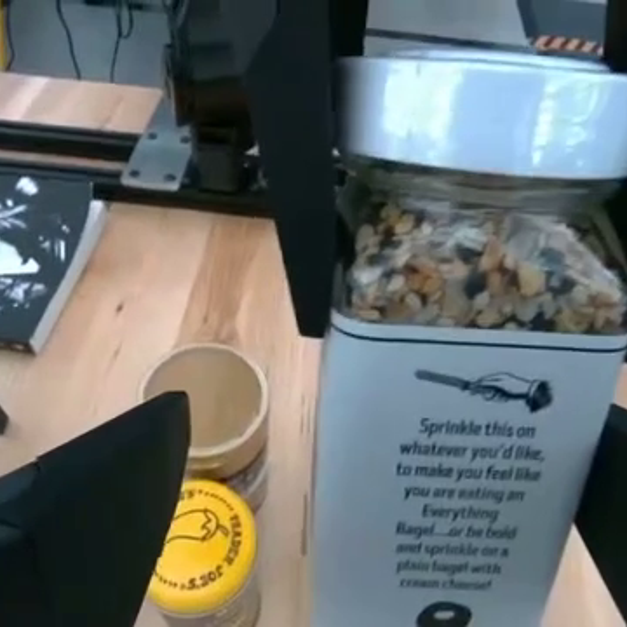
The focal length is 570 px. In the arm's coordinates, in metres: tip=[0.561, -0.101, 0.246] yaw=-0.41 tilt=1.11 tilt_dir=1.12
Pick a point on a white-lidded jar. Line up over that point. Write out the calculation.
White-lidded jar: pixel (493, 331)
Where the gripper would land: (366, 418)
Offset right in the picture ≈ 0.010 m
Offset up in the picture ≈ -0.012 m, ignoring height (the point only appears above the landing spot because of the viewpoint)
Picture right, in the arm's axes = (cos(yaw), sin(yaw)) = (cos(-0.41), sin(-0.41)) = (0.917, -0.399)
Picture up, in the arm's axes = (-sin(yaw), cos(yaw)) = (0.399, 0.917)
Move = offset right * picture right + offset up * picture up = 0.010 * (0.917, -0.399) + (-0.012) * (0.399, 0.917) = (0.004, -0.015) m
Target = tip + move = (0.561, -0.101) + (0.004, -0.015) = (0.565, -0.116) m
Length of the move = sqrt(0.004^2 + (-0.015)^2) = 0.016 m
Lined up already (within 0.02 m)? 0.016 < 0.02, so yes
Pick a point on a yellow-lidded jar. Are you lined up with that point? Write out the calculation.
Yellow-lidded jar: pixel (197, 546)
Where the gripper would land: (366, 418)
Offset right in the picture ≈ -0.044 m
Offset up in the picture ≈ 0.022 m, ignoring height (the point only appears below the landing spot because of the viewpoint)
Picture right, in the arm's axes = (cos(yaw), sin(yaw)) = (cos(-0.41), sin(-0.41)) = (0.917, -0.399)
Picture up, in the arm's axes = (-sin(yaw), cos(yaw)) = (0.399, 0.917)
Move = offset right * picture right + offset up * picture up = -0.044 * (0.917, -0.399) + 0.022 * (0.399, 0.917) = (-0.032, 0.038) m
Target = tip + move = (0.561, -0.101) + (-0.032, 0.038) = (0.529, -0.063) m
Length of the move = sqrt((-0.032)^2 + 0.038^2) = 0.050 m
Lined up (within 0.02 m)? 0.050 >= 0.02, so no
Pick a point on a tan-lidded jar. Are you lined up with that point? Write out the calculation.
Tan-lidded jar: pixel (211, 403)
Where the gripper would land: (366, 418)
Offset right in the picture ≈ -0.046 m
Offset up in the picture ≈ 0.084 m
Picture right, in the arm's axes = (cos(yaw), sin(yaw)) = (cos(-0.41), sin(-0.41)) = (0.917, -0.399)
Picture up, in the arm's axes = (-sin(yaw), cos(yaw)) = (0.399, 0.917)
Move = offset right * picture right + offset up * picture up = -0.046 * (0.917, -0.399) + 0.084 * (0.399, 0.917) = (-0.009, 0.095) m
Target = tip + move = (0.561, -0.101) + (-0.009, 0.095) = (0.552, -0.006) m
Length of the move = sqrt((-0.009)^2 + 0.095^2) = 0.095 m
Lined up (within 0.02 m)? 0.095 >= 0.02, so no
